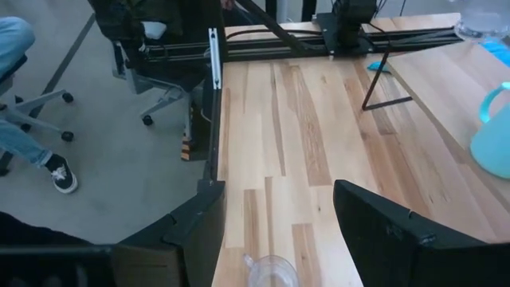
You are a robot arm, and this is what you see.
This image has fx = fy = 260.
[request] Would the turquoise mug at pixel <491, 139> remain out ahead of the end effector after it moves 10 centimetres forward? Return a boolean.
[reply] true
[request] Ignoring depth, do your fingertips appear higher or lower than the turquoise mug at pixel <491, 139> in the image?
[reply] lower
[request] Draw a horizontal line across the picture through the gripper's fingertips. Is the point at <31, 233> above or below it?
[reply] below
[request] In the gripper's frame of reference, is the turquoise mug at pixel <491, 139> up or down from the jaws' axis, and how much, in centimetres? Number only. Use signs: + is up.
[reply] -5.4
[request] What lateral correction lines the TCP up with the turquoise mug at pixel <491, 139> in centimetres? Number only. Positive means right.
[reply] +29.3
